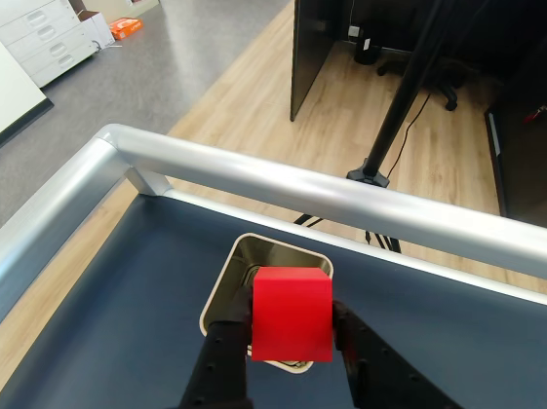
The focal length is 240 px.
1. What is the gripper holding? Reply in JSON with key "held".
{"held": "red cube"}
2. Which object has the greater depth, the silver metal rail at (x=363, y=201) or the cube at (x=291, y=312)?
the silver metal rail
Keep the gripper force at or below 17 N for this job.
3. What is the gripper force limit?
The gripper force limit is 17 N.
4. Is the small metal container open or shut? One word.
Open
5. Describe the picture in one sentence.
A black gripper holds a red cube above a small metal container on a dark blue surface edged by a silver rail, with a wooden floor beyond.
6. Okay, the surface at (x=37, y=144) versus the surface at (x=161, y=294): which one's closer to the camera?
the surface at (x=161, y=294)
